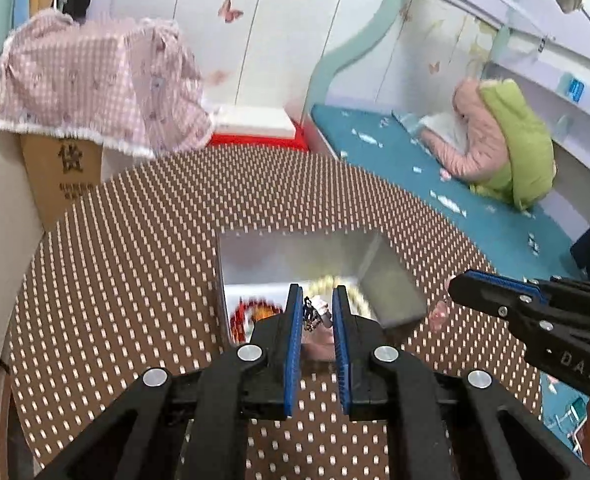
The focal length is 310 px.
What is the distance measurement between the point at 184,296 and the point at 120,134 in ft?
2.321

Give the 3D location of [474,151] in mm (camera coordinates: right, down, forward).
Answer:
(811, -395, 1180)

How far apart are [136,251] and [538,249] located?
1.370 m

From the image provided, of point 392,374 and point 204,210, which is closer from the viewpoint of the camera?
point 392,374

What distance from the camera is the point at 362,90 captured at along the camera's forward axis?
1.577 meters

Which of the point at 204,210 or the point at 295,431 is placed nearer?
the point at 295,431

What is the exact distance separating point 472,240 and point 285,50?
1253mm

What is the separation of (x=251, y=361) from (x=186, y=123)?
1.317 metres

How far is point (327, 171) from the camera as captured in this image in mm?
474

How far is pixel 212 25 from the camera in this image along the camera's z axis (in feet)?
3.876

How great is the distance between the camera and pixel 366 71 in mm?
1495

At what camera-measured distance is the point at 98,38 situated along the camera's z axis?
0.574m

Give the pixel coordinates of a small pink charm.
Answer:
[316,314]

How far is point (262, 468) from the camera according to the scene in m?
0.164

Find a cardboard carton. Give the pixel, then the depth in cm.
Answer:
[65,176], 83.0 cm

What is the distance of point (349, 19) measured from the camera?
1.275 meters

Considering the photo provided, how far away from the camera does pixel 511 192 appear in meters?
1.165

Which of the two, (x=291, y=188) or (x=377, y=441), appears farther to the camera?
(x=291, y=188)

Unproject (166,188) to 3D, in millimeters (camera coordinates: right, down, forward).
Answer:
(-164, -63, 362)
